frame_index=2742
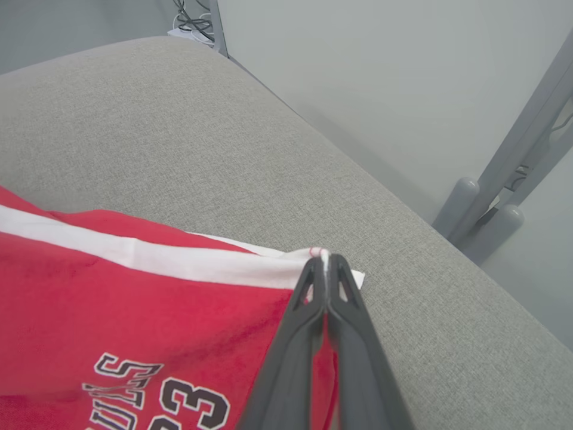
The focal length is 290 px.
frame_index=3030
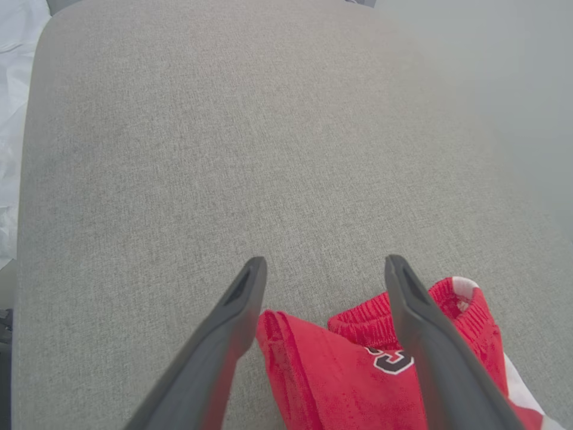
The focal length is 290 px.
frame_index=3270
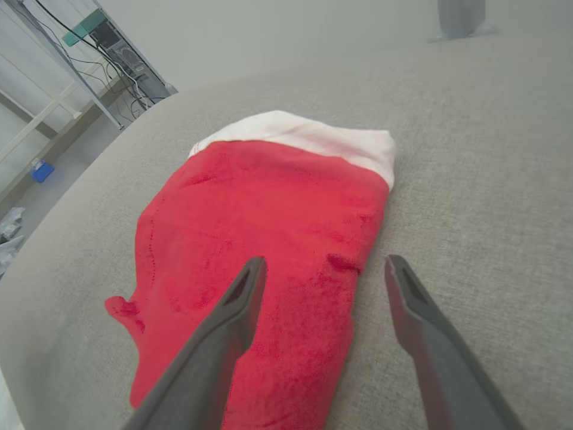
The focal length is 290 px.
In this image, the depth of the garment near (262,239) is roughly 6 inches.
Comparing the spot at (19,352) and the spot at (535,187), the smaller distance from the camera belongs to the spot at (535,187).
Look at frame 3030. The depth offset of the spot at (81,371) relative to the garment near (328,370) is 2 inches.
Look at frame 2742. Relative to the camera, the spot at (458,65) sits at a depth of 14 inches.
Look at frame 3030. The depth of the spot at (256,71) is 12 inches.
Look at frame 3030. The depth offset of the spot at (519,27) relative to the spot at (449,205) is 8 inches.
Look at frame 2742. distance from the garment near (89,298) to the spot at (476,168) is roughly 18 inches
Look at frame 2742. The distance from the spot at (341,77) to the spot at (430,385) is 20 inches.
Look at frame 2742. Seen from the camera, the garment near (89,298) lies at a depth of 7 inches.
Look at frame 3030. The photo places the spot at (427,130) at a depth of 12 inches.
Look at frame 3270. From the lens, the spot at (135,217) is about 13 inches away.
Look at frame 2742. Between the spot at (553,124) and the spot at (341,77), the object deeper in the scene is the spot at (341,77).
